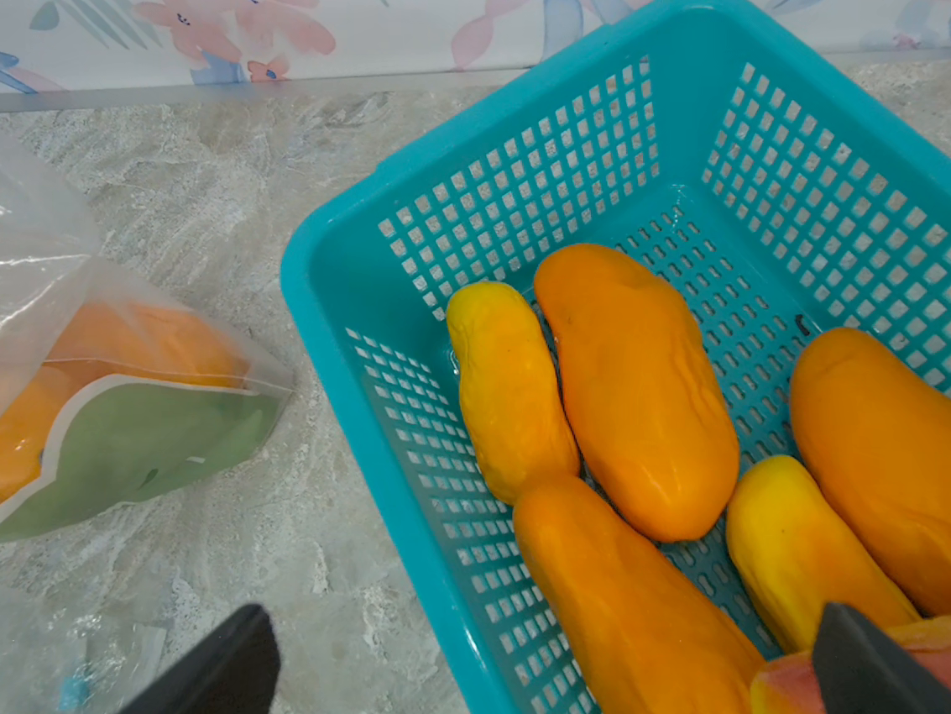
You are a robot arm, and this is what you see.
Q1. If every pixel's x were replaced by width minus x, which side would the yellow mango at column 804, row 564 land on, left or right?
(a) right
(b) left
A1. (b) left

Q2. Does the yellow mango appear somewhere other than right of the photo's centre?
(a) no
(b) yes
A2. (a) no

Q3. Would the test x > width / 2 evaluate to true for the teal basket at column 687, row 144?
(a) no
(b) yes
A3. (b) yes

